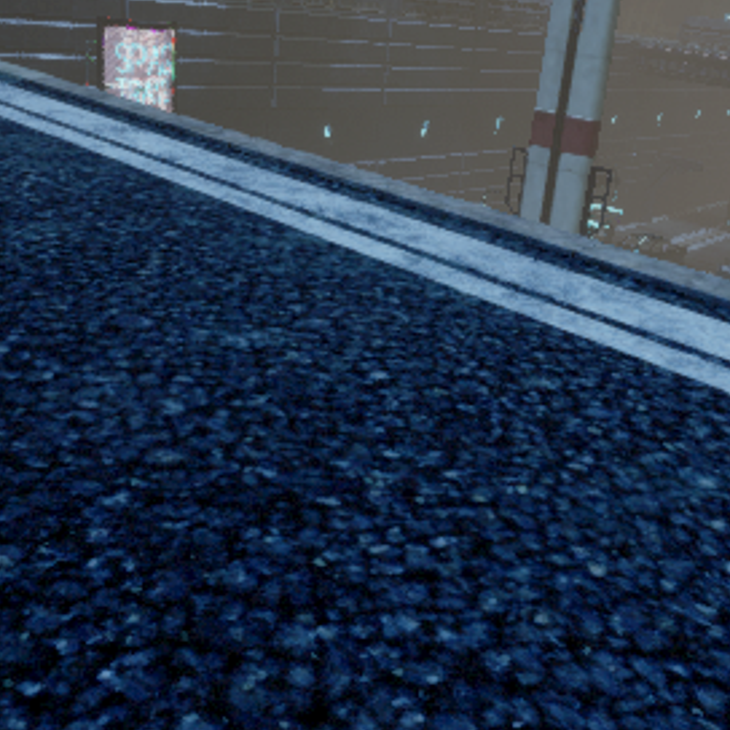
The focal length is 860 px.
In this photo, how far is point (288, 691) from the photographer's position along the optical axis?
1.36 meters

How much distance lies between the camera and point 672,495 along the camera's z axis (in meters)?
1.93

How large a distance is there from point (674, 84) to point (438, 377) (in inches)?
2340

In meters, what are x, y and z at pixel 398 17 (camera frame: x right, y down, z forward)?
(1.59, -15.07, 36.05)

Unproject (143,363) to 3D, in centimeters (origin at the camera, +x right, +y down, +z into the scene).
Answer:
(-57, -1, 237)

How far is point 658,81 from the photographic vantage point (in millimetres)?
53016

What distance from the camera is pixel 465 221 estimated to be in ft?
13.5

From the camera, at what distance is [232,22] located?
99.3 feet

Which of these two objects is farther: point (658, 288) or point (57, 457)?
point (658, 288)

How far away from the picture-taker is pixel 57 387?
221 cm

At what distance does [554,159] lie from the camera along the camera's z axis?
25.4 metres

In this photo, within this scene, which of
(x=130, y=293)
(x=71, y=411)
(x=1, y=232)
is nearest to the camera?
(x=71, y=411)

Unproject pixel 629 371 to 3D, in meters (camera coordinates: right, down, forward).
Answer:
(0.82, 0.02, 2.56)

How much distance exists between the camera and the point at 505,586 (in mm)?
1604

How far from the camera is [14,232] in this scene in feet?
10.9

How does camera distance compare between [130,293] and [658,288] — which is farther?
[658,288]

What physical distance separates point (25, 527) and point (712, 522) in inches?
54.5

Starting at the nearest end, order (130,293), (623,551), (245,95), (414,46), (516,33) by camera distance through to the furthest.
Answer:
(623,551), (130,293), (245,95), (414,46), (516,33)

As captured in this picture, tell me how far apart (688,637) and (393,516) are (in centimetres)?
61

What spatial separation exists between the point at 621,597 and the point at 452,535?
0.35 m

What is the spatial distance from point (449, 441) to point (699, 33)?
68453mm

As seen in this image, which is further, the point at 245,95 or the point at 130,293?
the point at 245,95

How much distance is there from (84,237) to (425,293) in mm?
1307
